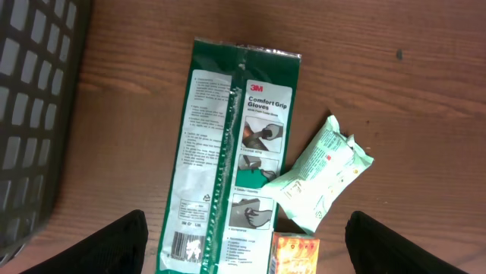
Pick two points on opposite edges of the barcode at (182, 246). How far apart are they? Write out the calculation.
True size ~ 3.3 cm
Opposite edges: (172, 245), (201, 249)
Apparent size = sqrt((201 - 172)**2 + (249 - 245)**2) = 29 px
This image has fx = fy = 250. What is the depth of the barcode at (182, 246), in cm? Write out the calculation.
Depth = focal length * true size / apparent size = 250 * 3.3 / 29 = 28.4 cm
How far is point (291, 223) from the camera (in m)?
0.305
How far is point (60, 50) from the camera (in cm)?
25.4
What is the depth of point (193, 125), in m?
0.294
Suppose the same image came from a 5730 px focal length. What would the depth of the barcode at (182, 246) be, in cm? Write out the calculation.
Depth = focal length * true size / apparent size = 5730 * 3.3 / 29 = 652.0 cm
